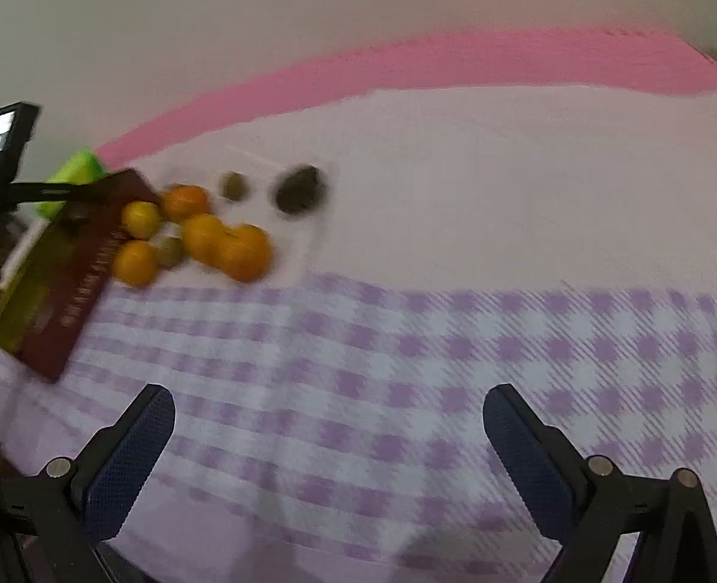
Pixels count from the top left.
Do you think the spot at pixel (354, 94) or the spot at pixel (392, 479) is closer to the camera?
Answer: the spot at pixel (392, 479)
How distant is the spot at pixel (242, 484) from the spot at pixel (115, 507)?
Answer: 11.1cm
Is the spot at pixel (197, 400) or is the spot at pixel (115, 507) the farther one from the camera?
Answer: the spot at pixel (197, 400)
